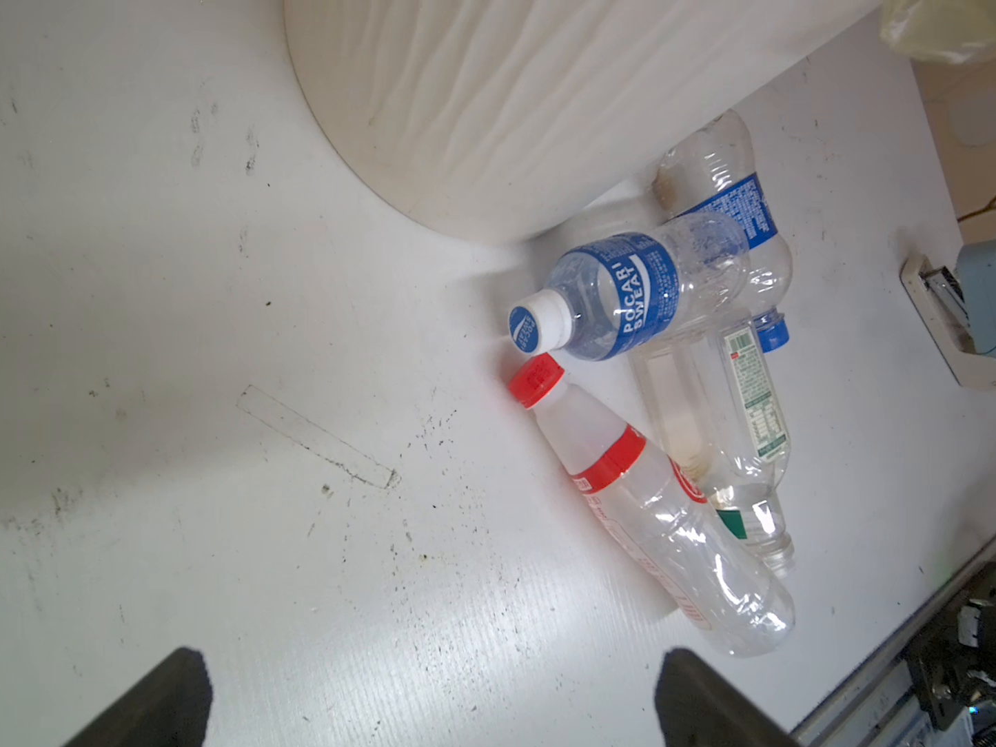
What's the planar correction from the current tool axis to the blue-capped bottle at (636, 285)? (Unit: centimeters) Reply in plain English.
The move is 10.6 cm to the right and 3.4 cm up.

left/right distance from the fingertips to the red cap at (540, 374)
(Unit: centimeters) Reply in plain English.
5.8 cm to the right, roughly.

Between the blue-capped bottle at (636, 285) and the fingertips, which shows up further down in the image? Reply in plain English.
The fingertips are further down in the image.

